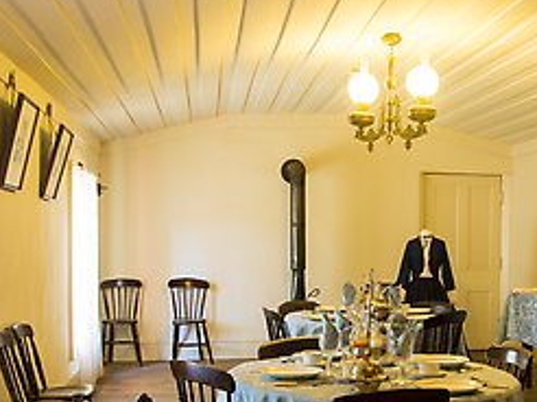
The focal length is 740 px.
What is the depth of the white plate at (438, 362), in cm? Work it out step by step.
Opposite edges: (408, 362), (469, 362)
Real span: about 30.0 cm
Span in the image = 469 - 408 = 61 px
Distance from the camera = focal length * real span / span in the image = 740 * 30.0 / 61 = 363.9 cm
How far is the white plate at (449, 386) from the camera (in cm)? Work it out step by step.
Opposite edges: (416, 385), (482, 385)
Real span: about 27.9 cm
Span in the image = 482 - 416 = 66 px
Distance from the camera = focal length * real span / span in the image = 740 * 27.9 / 66 = 312.8 cm
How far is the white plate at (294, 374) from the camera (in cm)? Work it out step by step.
Opposite edges: (265, 373), (323, 373)
Real span: about 25.7 cm
Span in the image = 323 - 265 = 58 px
Distance from the camera = focal length * real span / span in the image = 740 * 25.7 / 58 = 327.9 cm
